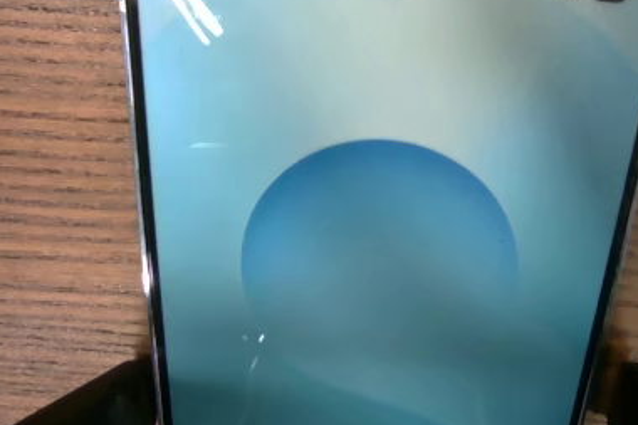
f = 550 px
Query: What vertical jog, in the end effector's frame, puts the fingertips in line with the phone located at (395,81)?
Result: Up 54 mm.
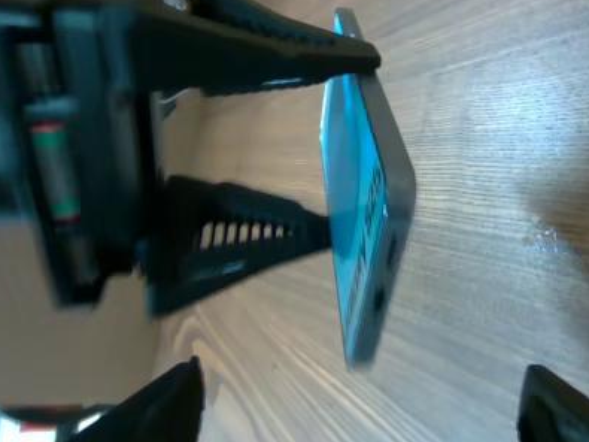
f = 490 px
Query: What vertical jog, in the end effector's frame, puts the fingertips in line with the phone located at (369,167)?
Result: Up 28 mm.
